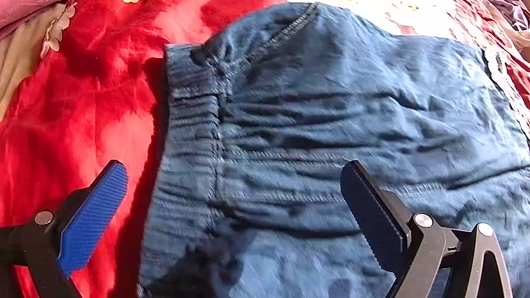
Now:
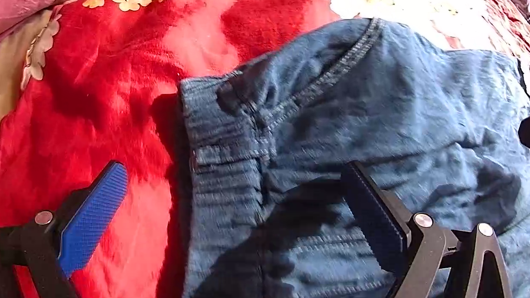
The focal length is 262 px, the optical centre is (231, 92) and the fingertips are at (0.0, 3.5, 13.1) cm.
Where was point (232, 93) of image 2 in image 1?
[201, 50]
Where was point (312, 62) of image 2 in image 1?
[262, 33]
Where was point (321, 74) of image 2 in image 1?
[268, 40]
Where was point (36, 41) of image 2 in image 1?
[55, 22]
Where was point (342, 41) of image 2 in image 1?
[286, 18]
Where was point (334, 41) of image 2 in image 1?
[279, 18]
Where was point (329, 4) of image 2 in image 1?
out of view
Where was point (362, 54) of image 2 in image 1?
[300, 26]
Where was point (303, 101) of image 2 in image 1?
[253, 58]
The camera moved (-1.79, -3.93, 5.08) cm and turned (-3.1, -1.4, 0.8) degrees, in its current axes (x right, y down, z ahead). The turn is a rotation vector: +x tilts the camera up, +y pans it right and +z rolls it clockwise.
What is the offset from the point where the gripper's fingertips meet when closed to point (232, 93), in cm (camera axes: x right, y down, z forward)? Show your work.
Match in image 1: (201, 50)
Lens distortion: small
Without the rotation = (201, 50) rotated by (3.1, 1.4, -0.8) degrees = (207, 36)
Disparity in y = 36 - 93 = -57 px
Pixels from centre = 36 - 92 = -56 px
Depth = (focal length · move down - pixels from centre · move ahead) / disparity = (262 · (-3.93) - (-56) · 5.08) / (-57) = (-1029.66 - (-284.48)) / (-57) = -745.18 / (-57) = 13.1 cm
Right of the camera = (x - centre x) · depth / focal length = (232 - 231) · 13.1 / 262 = 0.0 cm
Down from the camera = (y - centre y) · depth / focal length = (93 - 92) · 13.1 / 262 = 0.0 cm
From the fingertips = (right, down, depth) - fingertips = (0.0, 0.0, 13.1) - (0.0, 3.5, 13.1) = (0.0, -3.5, 0.0) cm
If I closed now, would that point be between the fingertips? no
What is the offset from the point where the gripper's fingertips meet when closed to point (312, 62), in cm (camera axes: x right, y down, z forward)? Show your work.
Match in image 1: (262, 33)
Lens distortion: small
Without the rotation = (262, 33) rotated by (3.1, 1.4, -0.8) degrees = (268, 17)
Disparity in y = 17 - 62 = -45 px
Pixels from centre = 17 - 92 = -75 px
Depth = (focal length · move down - pixels from centre · move ahead) / disparity = (262 · (-3.93) - (-75) · 5.08) / (-45) = (-1029.66 - (-381)) / (-45) = -648.66 / (-45) = 14.4 cm
Right of the camera ≈ 4.6 cm
Down from the camera ≈ -1.7 cm
From the fingertips = (right, down, depth) - fingertips = (4.6, -1.7, 14.4) - (0.0, 3.5, 13.1) = (4.6, -5.2, 1.3) cm
If I closed now, would that point be between the fingertips? no
